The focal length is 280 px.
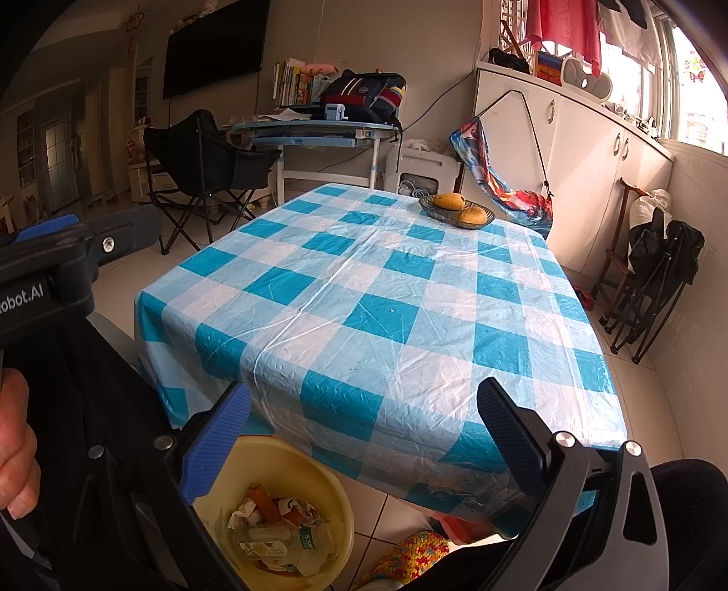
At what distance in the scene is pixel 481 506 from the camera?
8.16 inches

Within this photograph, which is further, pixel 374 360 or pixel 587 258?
pixel 587 258

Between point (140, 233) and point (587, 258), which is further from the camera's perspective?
point (587, 258)

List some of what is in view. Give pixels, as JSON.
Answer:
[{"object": "colourful mat", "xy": [410, 555]}, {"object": "yellow basin", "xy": [319, 482]}]

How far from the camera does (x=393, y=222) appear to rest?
17.27 inches

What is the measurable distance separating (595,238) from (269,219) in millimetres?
1523

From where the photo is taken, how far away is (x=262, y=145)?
1.32 metres

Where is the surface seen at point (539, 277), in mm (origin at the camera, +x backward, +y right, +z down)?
(-338, 247, -39)

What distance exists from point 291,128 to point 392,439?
1.38 m

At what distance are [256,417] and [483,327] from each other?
244 millimetres

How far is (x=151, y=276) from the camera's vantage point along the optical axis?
3.306 feet

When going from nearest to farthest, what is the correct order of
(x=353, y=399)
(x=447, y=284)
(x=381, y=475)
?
(x=353, y=399)
(x=381, y=475)
(x=447, y=284)

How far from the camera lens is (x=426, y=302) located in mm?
267

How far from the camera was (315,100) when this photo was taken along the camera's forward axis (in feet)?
4.16

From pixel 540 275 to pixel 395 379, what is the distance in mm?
295

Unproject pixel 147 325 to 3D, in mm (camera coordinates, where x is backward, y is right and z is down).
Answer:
(-235, -233, 22)

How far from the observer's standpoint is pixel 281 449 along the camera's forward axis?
29.5 cm

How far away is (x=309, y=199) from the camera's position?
501 millimetres
